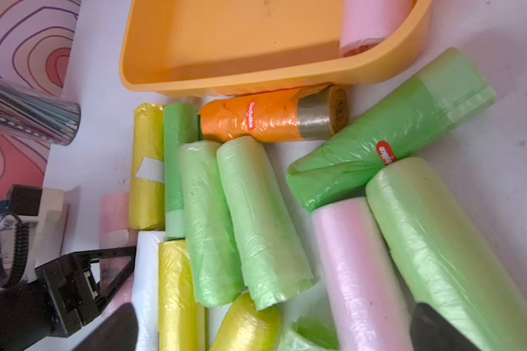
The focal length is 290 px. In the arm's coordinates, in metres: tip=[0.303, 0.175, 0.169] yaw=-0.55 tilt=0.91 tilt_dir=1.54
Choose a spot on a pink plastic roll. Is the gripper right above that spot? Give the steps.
Pink plastic roll: at (370, 312)
Going straight down, the gripper lands at: (370, 285)
Gap right in the picture ≈ -0.001 m
Gap up in the picture ≈ -0.015 m
Picture right, in the arm's axes = (cos(yaw), sin(yaw)) = (cos(-0.55), sin(-0.55)) = (0.853, -0.523)
Picture up, in the arm's axes = (-sin(yaw), cos(yaw)) = (0.523, 0.853)
Move = gap right · picture right + gap up · picture up = -0.001 · (0.853, -0.523) + (-0.015) · (0.523, 0.853) = (-0.009, -0.012) m
Target = tip + move = (0.303, 0.175) + (-0.009, -0.012) = (0.294, 0.163) m
Distance to move = √((-0.009)² + (-0.012)²) = 0.015 m
Lined up (within 0.02 m)? 0.015 < 0.02, so yes
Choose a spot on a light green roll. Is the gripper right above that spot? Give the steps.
Light green roll: at (274, 259)
Going straight down, the gripper lands at: (370, 285)
Gap right in the picture ≈ -0.074 m
Gap up in the picture ≈ 0.013 m
Picture right, in the arm's axes = (cos(yaw), sin(yaw)) = (cos(-0.55), sin(-0.55)) = (0.853, -0.523)
Picture up, in the arm's axes = (-sin(yaw), cos(yaw)) = (0.523, 0.853)
Move = gap right · picture right + gap up · picture up = -0.074 · (0.853, -0.523) + 0.013 · (0.523, 0.853) = (-0.056, 0.050) m
Target = tip + move = (0.303, 0.175) + (-0.056, 0.050) = (0.247, 0.225) m
Distance to move = √((-0.056)² + 0.050²) = 0.075 m
Lined up (within 0.02 m)? 0.075 ≥ 0.02, so no
